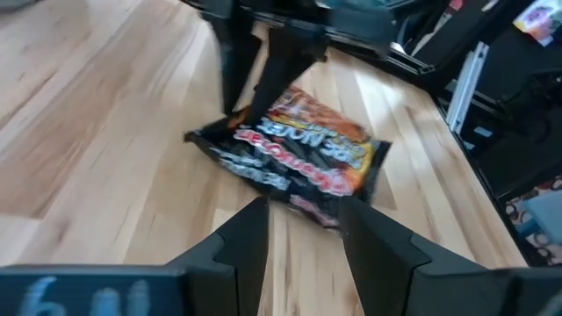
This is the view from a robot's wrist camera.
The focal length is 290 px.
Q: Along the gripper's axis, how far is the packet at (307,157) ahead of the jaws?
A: 0.112 m
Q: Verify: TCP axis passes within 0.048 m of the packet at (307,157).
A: yep
